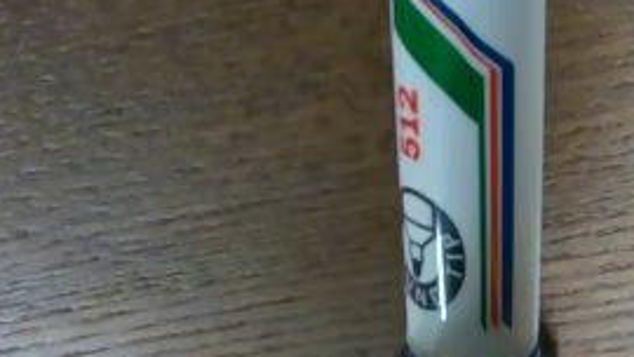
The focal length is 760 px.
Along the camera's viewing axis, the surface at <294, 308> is 103 mm out.
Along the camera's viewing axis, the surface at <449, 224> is 73 mm out.
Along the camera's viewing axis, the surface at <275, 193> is 98 mm out.
